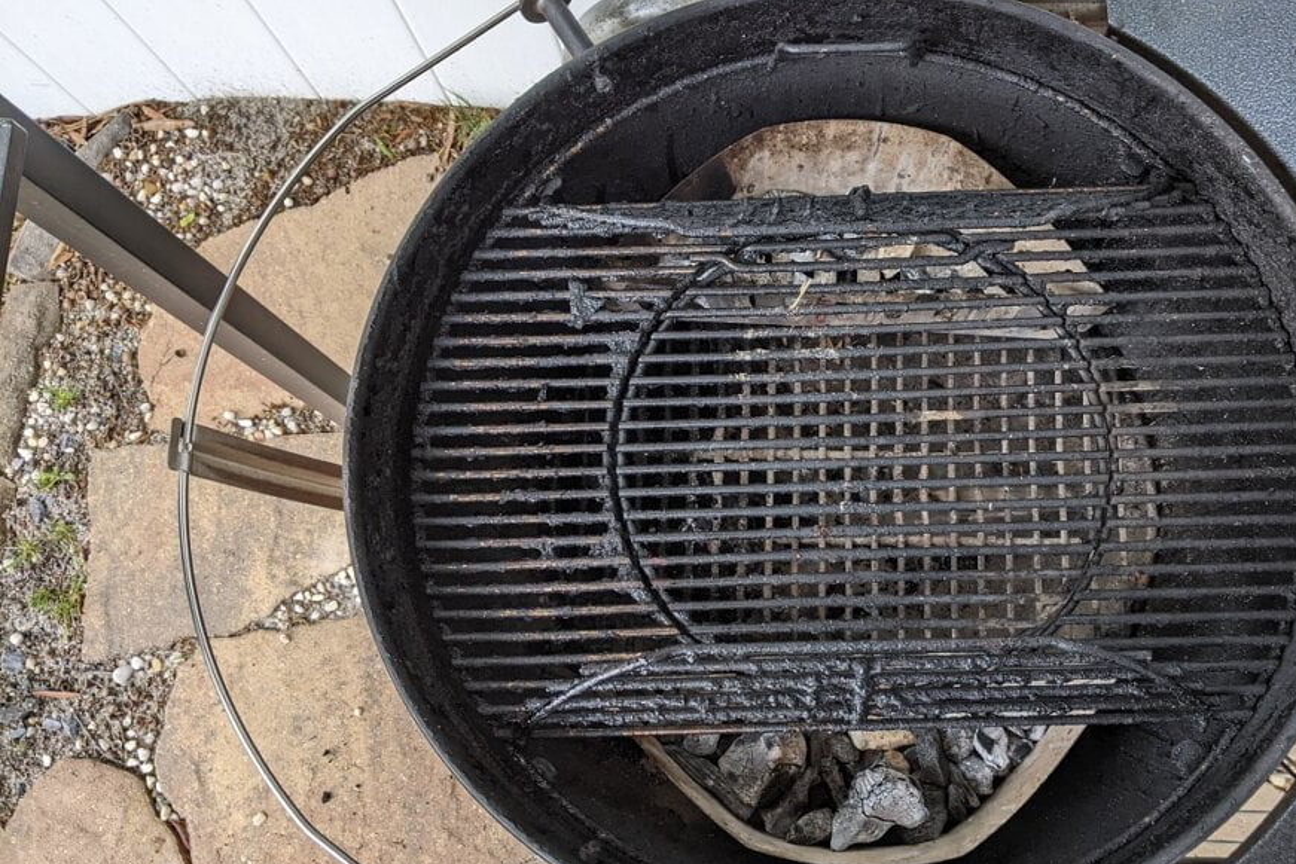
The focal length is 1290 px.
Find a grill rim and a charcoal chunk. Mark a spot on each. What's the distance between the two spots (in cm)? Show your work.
Grill rim: at (573, 824), depth: about 73.9 cm
Charcoal chunk: at (764, 763), depth: about 84.4 cm
Offset in the image plane: about 11.0 cm
Depth offset = 84.4 - 73.9 = 10.5 cm
Distance = sqrt(offset in the image plane^2 + depth offset^2) = sqrt(11.0^2 + 10.5^2) = 15.2 cm
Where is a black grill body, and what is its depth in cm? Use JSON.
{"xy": [643, 354], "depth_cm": 76.3}
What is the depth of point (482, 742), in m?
0.733
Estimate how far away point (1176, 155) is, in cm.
75.9
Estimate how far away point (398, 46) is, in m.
1.089
